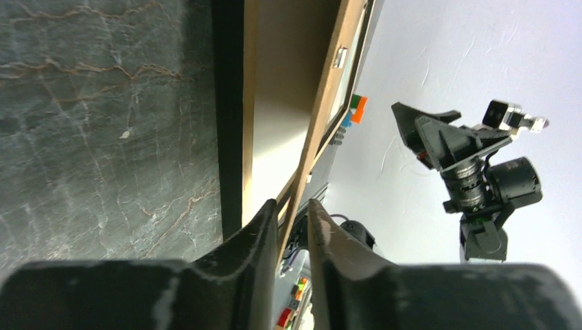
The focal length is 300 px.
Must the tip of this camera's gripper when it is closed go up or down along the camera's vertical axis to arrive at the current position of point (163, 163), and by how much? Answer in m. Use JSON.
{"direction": "up", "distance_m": 0.020}

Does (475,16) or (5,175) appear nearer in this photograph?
(5,175)

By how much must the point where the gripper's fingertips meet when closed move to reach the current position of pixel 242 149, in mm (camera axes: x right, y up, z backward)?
(-35, 30, -59)

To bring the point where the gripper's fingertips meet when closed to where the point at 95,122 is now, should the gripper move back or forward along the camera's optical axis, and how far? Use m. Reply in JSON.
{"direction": "back", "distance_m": 0.032}

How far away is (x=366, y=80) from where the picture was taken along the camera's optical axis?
825 millimetres

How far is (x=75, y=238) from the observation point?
4.97 inches

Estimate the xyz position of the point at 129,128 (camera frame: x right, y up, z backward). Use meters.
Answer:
(-0.076, 0.017, -0.134)

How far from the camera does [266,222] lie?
0.11 metres

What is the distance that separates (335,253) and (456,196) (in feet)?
1.51

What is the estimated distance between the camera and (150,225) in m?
0.17

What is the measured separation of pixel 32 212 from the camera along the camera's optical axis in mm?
106

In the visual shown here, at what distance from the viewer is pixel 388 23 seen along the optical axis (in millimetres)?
792

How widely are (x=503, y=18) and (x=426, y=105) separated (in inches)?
10.51

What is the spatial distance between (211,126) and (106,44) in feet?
0.30

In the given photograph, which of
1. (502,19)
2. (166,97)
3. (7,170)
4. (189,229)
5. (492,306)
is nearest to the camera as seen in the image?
(492,306)

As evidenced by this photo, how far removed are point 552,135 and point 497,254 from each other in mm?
456

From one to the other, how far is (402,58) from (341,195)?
418mm

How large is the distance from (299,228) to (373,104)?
43.5 centimetres

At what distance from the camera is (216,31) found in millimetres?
168

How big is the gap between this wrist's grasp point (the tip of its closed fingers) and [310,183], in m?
0.46

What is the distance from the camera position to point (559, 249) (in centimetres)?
75.1

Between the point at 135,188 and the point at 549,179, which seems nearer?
the point at 135,188

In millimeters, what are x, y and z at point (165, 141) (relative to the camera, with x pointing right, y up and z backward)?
(-70, 13, -159)

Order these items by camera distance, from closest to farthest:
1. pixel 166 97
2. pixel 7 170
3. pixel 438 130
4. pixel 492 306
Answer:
pixel 492 306 < pixel 7 170 < pixel 166 97 < pixel 438 130

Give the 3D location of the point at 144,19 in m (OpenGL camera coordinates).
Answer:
(-0.063, 0.061, -0.123)

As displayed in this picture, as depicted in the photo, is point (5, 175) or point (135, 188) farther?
point (135, 188)

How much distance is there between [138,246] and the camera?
0.547ft
